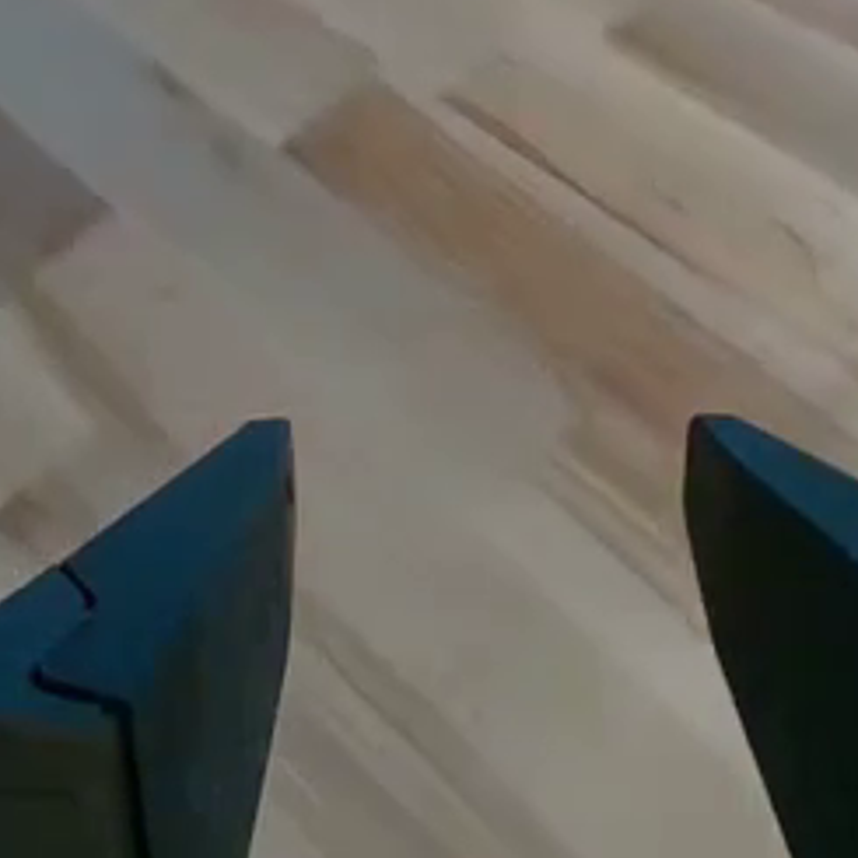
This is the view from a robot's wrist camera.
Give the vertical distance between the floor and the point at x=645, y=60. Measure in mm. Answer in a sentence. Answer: Measured up from the floor, the point at x=645, y=60 is at 0 mm.
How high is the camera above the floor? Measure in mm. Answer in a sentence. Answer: The camera is 252 mm above the floor.
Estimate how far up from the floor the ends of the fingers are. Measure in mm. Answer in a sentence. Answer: To bring its tips level with the floor, the hand must descend 149 mm.
